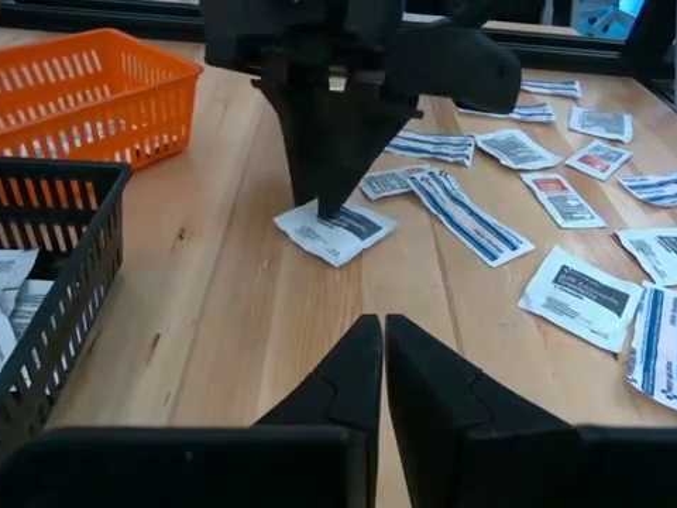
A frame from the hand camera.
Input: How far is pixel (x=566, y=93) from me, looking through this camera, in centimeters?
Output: The camera is 45.8 centimeters from pixel (x=566, y=93).
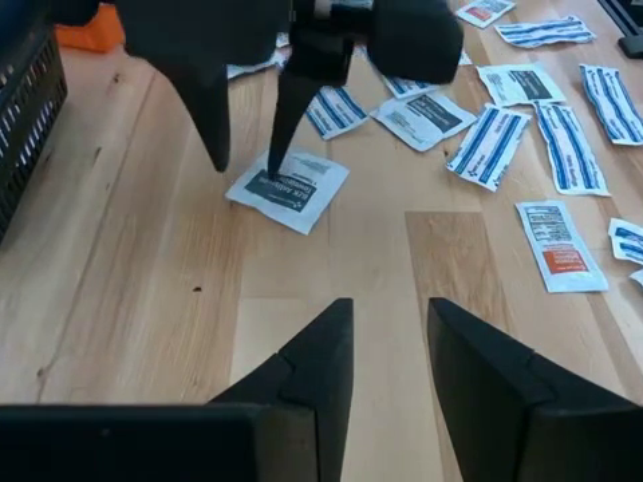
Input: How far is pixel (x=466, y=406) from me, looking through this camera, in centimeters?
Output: The camera is 7.8 centimeters from pixel (x=466, y=406).
